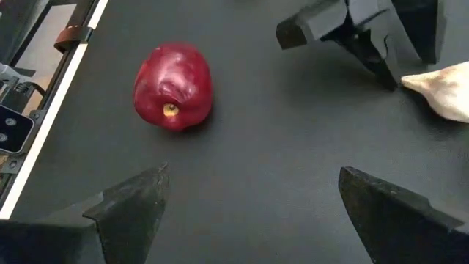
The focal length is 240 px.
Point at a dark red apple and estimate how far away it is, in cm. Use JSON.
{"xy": [173, 81], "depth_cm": 19.2}
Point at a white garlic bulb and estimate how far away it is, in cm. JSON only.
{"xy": [442, 85], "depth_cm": 18.7}
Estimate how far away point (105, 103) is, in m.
0.280
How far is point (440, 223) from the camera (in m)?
0.061
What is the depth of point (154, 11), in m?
0.332
